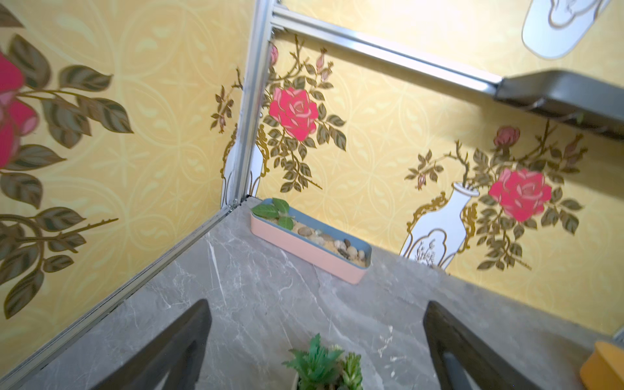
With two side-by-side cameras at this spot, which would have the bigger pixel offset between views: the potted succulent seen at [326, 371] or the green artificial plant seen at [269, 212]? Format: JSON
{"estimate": "the potted succulent"}

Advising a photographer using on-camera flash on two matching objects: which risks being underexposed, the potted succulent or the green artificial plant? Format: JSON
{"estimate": "the green artificial plant"}

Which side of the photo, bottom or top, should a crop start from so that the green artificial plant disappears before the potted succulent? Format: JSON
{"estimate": "top"}

